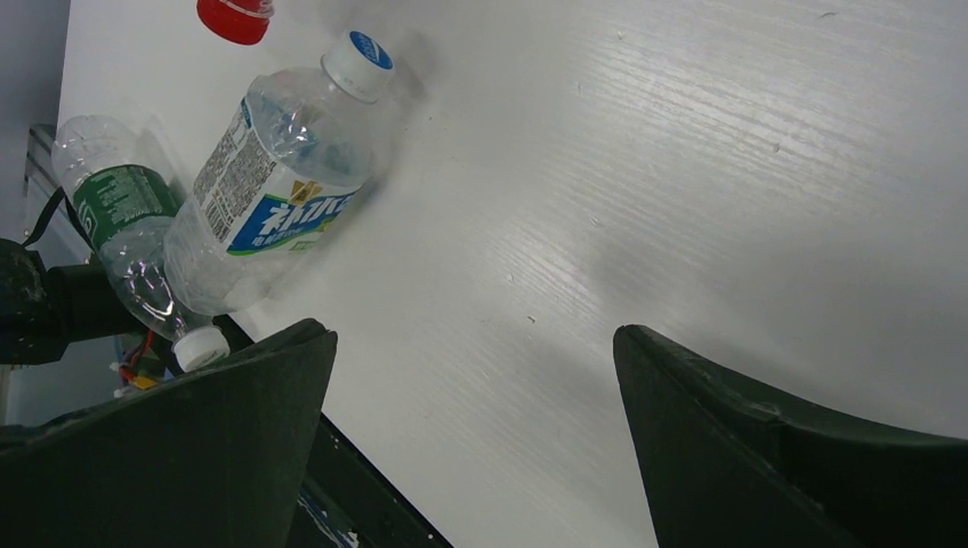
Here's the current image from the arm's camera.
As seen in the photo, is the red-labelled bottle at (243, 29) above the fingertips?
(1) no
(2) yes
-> (2) yes
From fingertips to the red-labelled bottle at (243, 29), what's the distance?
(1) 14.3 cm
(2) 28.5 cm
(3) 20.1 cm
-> (3) 20.1 cm
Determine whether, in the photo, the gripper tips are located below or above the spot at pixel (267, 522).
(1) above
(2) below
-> (1) above
